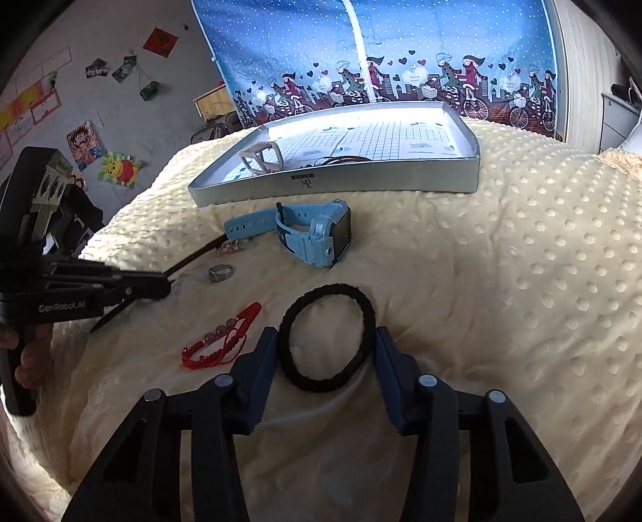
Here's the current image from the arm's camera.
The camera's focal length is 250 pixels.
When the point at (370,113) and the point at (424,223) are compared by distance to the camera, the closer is the point at (424,223).
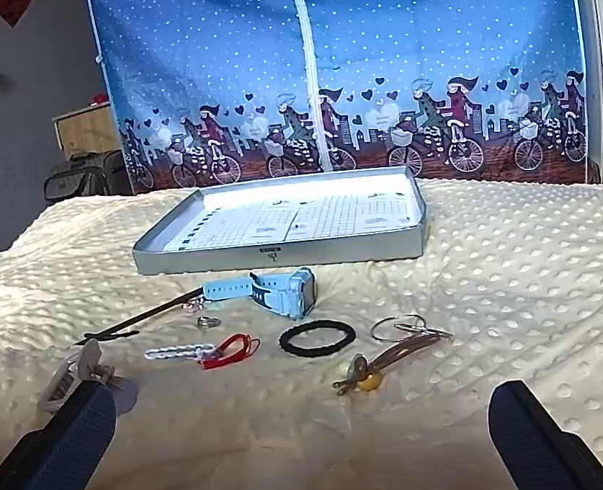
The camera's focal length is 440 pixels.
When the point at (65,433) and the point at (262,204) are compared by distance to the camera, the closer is the point at (65,433).
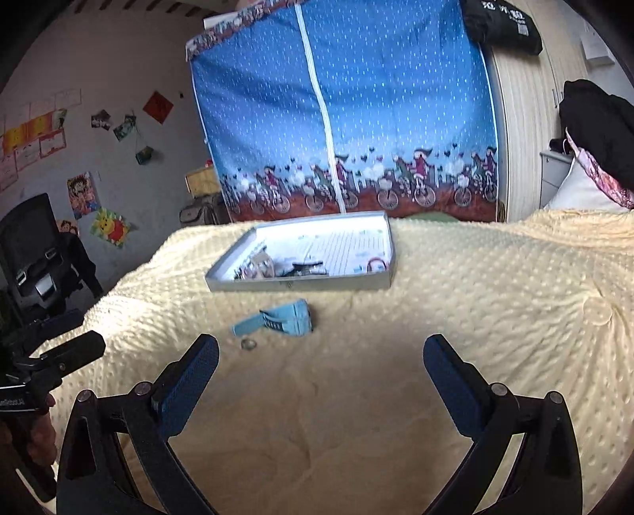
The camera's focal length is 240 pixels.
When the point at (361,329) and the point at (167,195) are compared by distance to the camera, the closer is the point at (361,329).
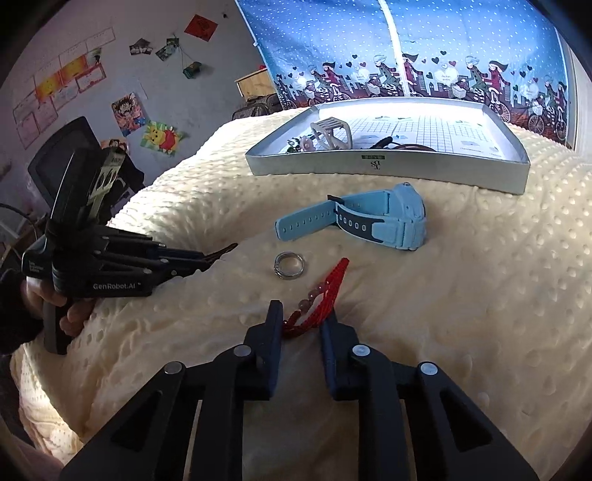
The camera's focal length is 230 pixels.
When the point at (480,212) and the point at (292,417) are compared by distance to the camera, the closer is the point at (292,417).
